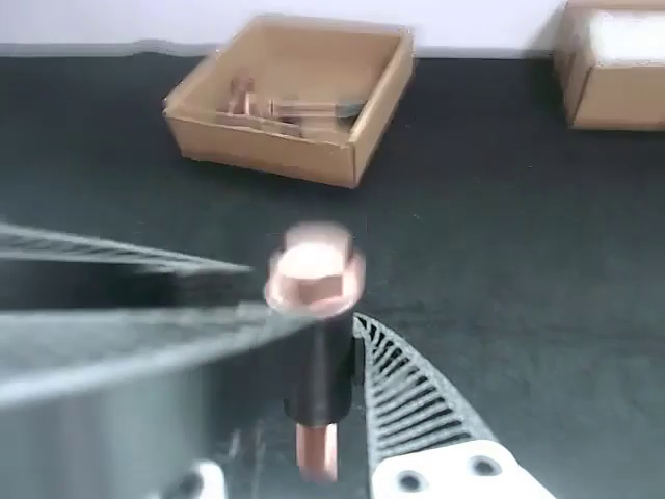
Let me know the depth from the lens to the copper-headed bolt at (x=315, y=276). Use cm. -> ~9.5 centimetres
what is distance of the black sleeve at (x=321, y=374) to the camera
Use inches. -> ~4.5 inches
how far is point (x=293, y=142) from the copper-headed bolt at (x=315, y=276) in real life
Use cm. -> ~24.4 centimetres
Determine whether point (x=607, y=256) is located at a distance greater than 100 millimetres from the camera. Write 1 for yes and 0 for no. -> 1
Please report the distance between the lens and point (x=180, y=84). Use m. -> ~0.475 metres
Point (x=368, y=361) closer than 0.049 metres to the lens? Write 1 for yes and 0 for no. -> 0
